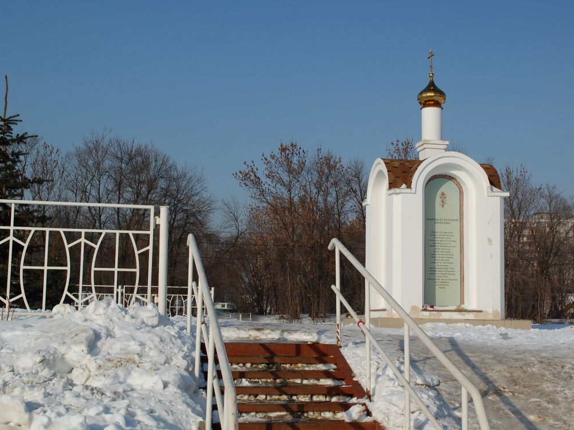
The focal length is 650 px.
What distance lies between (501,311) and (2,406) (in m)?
9.53

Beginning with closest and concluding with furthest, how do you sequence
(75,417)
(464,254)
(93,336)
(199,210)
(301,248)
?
(75,417)
(93,336)
(464,254)
(301,248)
(199,210)

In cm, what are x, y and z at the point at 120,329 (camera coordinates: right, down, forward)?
(-145, 99, 565)

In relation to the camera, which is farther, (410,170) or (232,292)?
(232,292)

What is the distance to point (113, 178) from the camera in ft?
117

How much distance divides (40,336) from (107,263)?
29319 millimetres

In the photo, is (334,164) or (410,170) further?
(334,164)

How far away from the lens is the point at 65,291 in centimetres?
672

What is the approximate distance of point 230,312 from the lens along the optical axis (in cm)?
3192

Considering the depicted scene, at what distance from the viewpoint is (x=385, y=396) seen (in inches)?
212

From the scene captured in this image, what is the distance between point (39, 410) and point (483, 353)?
4.58 metres

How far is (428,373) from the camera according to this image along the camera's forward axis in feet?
19.8

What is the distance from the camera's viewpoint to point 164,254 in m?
6.68

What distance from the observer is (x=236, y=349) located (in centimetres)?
642

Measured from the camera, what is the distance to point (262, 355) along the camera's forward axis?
645 cm

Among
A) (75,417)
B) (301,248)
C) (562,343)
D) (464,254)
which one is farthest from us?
(301,248)

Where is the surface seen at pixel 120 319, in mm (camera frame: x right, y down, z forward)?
(-1499, 943, 5849)

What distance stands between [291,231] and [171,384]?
24913mm

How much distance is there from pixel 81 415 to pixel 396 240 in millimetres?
8374

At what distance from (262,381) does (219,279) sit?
103ft

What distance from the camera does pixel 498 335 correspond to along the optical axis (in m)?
9.16

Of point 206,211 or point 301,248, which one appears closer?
point 301,248

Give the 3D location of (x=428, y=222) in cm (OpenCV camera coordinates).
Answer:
(264, 14, 1202)
